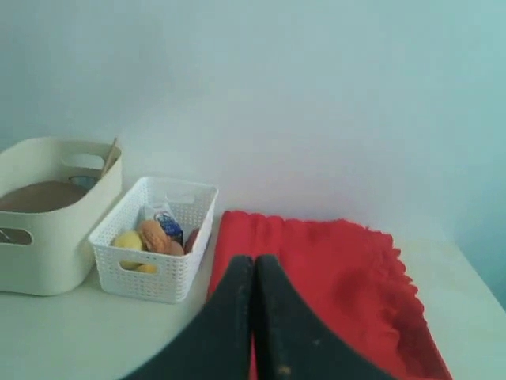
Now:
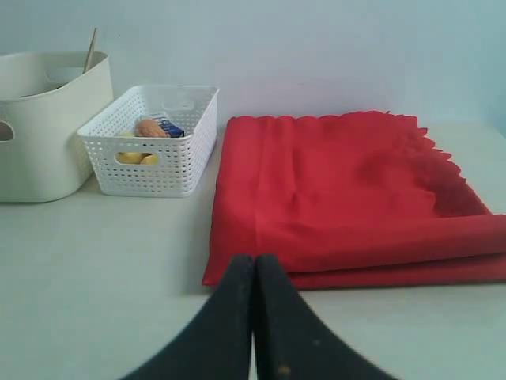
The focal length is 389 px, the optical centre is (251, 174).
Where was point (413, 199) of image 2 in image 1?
[380, 336]
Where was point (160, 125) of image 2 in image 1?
[162, 223]
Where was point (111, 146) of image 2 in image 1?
[117, 255]
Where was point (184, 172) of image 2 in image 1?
[180, 283]
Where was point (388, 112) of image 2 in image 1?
[367, 228]
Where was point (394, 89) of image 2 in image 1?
[374, 205]
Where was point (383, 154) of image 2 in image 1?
[359, 275]
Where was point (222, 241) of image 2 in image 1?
hidden
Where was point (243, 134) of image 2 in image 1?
[236, 235]
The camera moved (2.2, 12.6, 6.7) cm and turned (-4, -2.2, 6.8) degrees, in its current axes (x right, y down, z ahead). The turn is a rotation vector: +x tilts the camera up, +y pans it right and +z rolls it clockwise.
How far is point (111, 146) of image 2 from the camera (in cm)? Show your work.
Match in image 1: (117, 255)
Lens distortion: small
With the camera's turn undone = (117, 255) rotated by (4, 2.2, -6.8) degrees = (144, 240)
Disparity in y = 240 - 146 = 94 px
Pixels from centre = 240 - 174 = 66 px
Depth = (focal length * move down - pixels from centre * move ahead) / disparity = (389 * 12.6 - 66 * 6.7) / 94 = (4901.4 - 442.2) / 94 = 4459.2 / 94 = 47.4 cm
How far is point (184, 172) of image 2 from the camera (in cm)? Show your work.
Match in image 1: (180, 283)
Lens distortion: small
With the camera's turn undone = (180, 283) rotated by (4, 2.2, -6.8) degrees = (208, 260)
Disparity in y = 260 - 172 = 88 px
Pixels from centre = 260 - 174 = 86 px
Depth = (focal length * move down - pixels from centre * move ahead) / disparity = (389 * 12.6 - 86 * 6.7) / 88 = (4901.4 - 576.2) / 88 = 4325.2 / 88 = 49.1 cm
